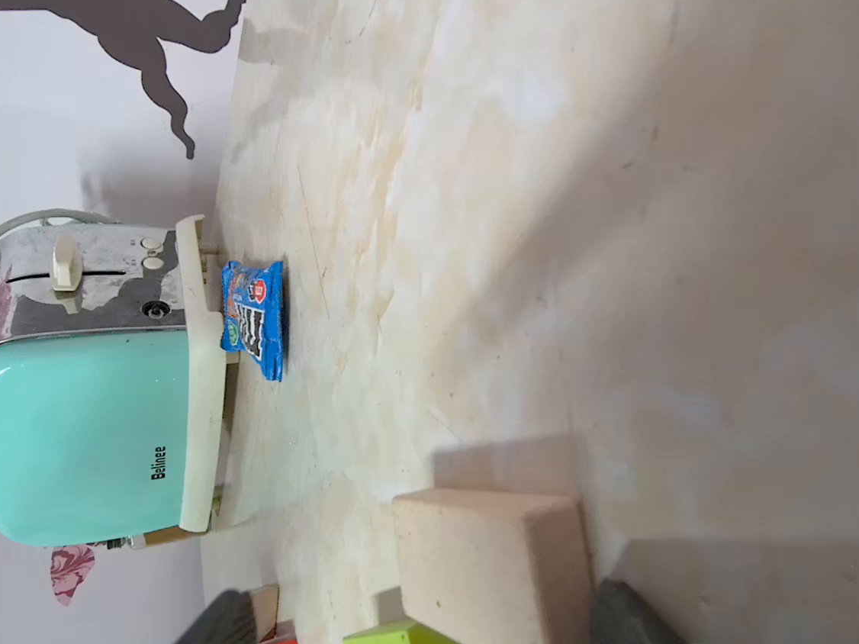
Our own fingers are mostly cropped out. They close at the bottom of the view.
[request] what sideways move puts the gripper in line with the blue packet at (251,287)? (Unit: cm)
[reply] left 10.6 centimetres
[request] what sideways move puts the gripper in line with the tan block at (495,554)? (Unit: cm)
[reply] right 1.4 centimetres
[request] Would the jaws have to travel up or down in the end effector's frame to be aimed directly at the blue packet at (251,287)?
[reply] down
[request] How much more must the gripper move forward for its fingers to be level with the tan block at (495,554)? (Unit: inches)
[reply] approximately 0.6 inches
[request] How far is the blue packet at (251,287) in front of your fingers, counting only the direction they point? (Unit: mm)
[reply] approximately 223 millimetres
